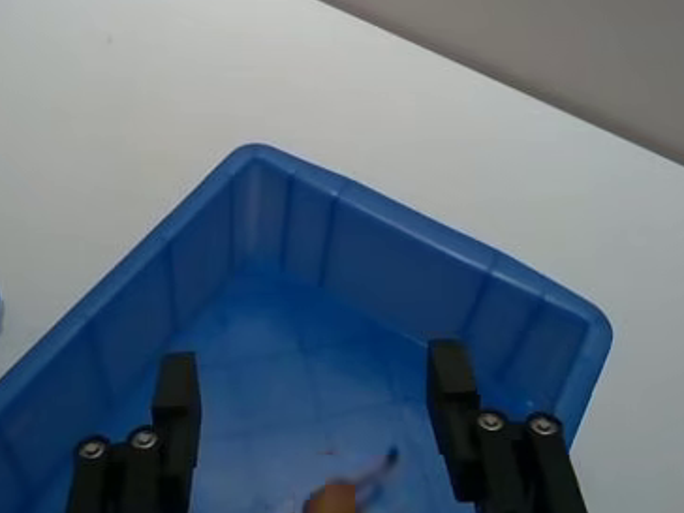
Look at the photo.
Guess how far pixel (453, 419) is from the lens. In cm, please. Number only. 16
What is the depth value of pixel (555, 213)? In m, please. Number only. 0.44
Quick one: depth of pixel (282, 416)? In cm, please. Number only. 33
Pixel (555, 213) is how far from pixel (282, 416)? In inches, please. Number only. 8
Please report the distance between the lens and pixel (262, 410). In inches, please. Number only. 13
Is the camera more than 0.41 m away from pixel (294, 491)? no
